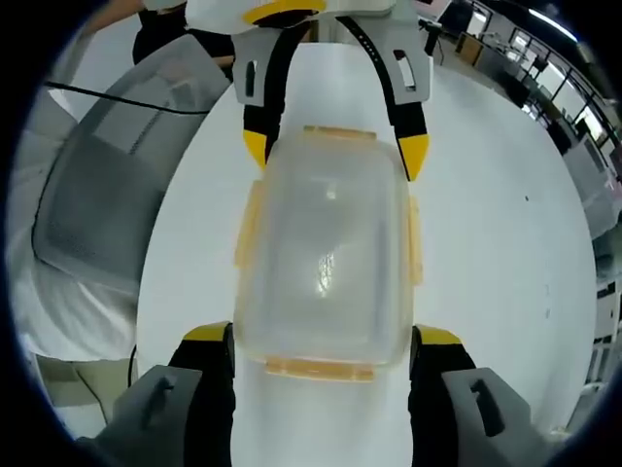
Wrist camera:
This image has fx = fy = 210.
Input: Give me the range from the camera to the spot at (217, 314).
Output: about 17.2 centimetres
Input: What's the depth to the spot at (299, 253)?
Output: about 11.6 centimetres
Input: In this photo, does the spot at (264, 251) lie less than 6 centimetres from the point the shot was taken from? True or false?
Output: false
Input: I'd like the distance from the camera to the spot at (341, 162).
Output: about 13.8 centimetres
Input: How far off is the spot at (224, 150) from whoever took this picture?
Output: about 24.0 centimetres
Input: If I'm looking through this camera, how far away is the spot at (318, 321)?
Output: about 10.3 centimetres
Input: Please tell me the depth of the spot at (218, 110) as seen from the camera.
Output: about 27.5 centimetres
